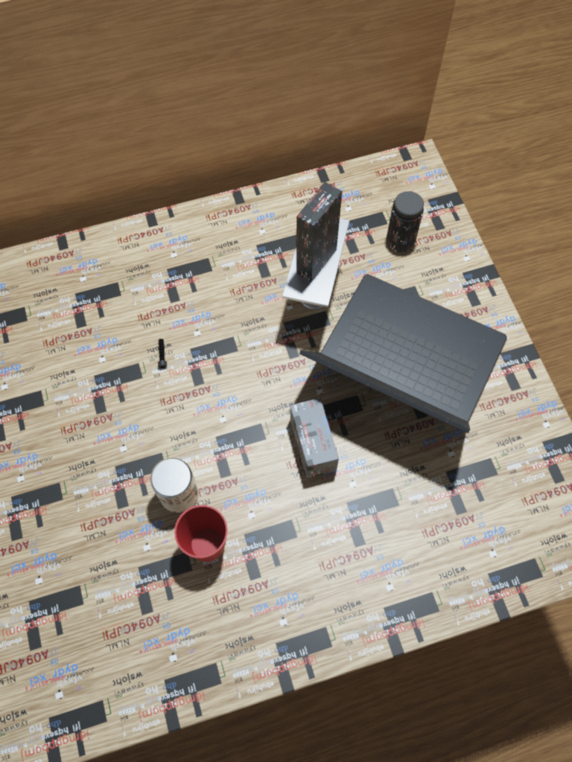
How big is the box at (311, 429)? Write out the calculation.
Physical size ≈ 13.9 cm
Endpoints: (304, 402), (324, 473)
Size in pixels = √((324 - 304)² + (473 - 402)²) = 74 px
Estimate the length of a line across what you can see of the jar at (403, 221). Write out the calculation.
Physical size ≈ 6.2 cm
Endpoints: (390, 218), (419, 225)
Size in pixels = √((419 - 390)² + (225 - 218)²) = 30 px
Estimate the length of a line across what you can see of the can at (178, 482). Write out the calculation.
Physical size ≈ 7.0 cm
Endpoints: (157, 495), (192, 474)
Size in pixels = √((192 - 157)² + (495 - 474)²) = 41 px
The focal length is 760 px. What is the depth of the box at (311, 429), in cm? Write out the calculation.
Depth = focal length × physical size / size in pixels = 760 × 13.9 / 74 = 142.8 cm
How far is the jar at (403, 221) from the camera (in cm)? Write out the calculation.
Depth = focal length × physical size / size in pixels = 760 × 6.2 / 30 = 157.1 cm
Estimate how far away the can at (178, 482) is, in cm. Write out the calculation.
Depth = focal length × physical size / size in pixels = 760 × 7.0 / 41 = 129.8 cm
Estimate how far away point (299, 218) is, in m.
1.277
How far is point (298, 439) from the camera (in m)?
1.420
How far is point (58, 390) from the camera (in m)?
1.518
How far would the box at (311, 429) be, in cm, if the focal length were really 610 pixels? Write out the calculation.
Depth = focal length × physical size / size in pixels = 610 × 13.9 / 74 = 114.6 cm
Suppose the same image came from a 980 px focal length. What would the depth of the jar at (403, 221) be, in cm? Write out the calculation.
Depth = focal length × physical size / size in pixels = 980 × 6.2 / 30 = 202.5 cm
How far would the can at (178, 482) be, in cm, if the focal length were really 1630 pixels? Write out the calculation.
Depth = focal length × physical size / size in pixels = 1630 × 7.0 / 41 = 278.3 cm
